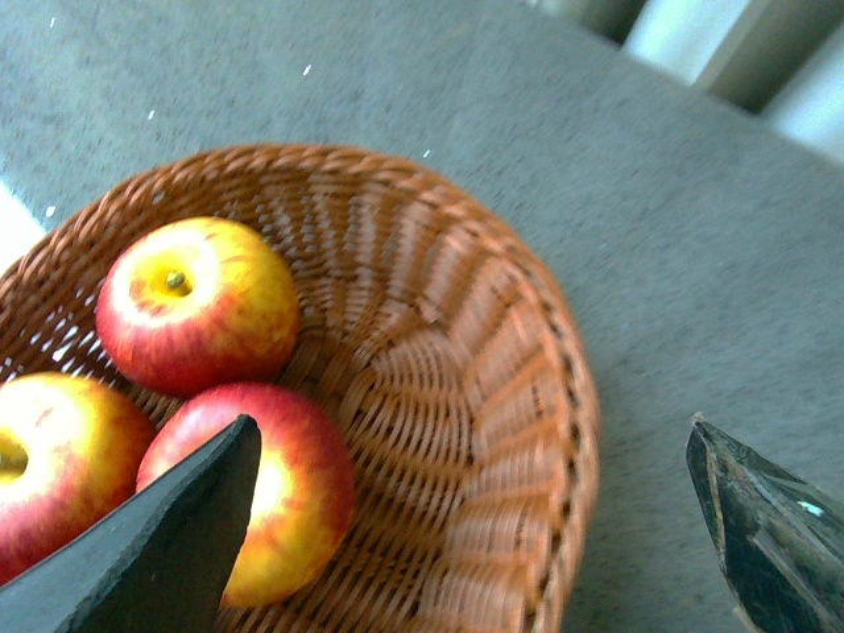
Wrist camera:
Which vertical rule-of-thirds line is the apple seen at (198, 303) nearer to: right or left?
left

Gripper's trailing side when heading for the apple seen at (198, 303), camera view: right or left?
right

